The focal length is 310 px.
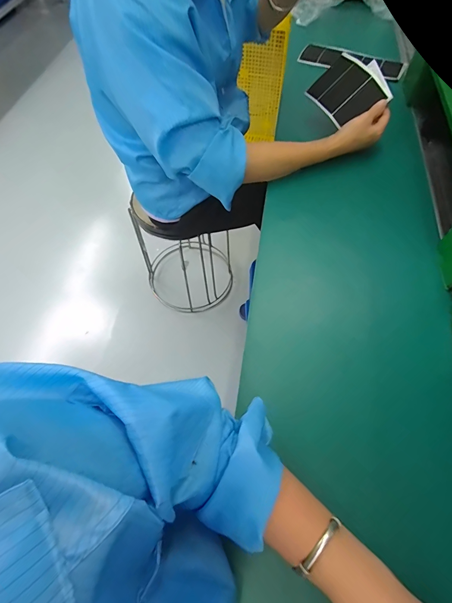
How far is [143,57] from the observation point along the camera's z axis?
0.454 meters

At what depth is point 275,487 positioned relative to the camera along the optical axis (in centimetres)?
27.8

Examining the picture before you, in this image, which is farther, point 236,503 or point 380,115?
point 380,115

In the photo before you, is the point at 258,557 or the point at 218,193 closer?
the point at 258,557

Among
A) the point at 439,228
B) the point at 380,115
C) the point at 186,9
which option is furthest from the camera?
the point at 380,115

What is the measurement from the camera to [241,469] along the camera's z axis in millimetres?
280

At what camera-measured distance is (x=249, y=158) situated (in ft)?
1.796

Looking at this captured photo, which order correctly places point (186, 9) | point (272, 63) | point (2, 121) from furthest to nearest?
1. point (2, 121)
2. point (272, 63)
3. point (186, 9)

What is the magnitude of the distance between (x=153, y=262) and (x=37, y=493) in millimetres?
1299

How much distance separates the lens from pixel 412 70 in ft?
2.345

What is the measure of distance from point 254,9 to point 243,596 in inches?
39.99

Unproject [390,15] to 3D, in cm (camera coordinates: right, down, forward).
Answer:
(49.7, -86.7, 95.0)

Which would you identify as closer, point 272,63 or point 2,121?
point 272,63

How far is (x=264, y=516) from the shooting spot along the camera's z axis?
0.888 ft

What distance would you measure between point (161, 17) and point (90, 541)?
22.10 inches

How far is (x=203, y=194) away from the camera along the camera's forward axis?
0.754m

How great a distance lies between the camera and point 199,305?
1.274m

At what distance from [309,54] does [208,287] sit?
2.618 ft

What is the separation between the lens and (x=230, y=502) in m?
0.280

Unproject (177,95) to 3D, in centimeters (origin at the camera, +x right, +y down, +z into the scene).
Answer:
(-7.4, -31.2, 47.5)

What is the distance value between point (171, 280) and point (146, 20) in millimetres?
977

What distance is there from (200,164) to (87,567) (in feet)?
1.743

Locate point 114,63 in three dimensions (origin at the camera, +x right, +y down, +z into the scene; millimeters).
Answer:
(-174, -369, 486)
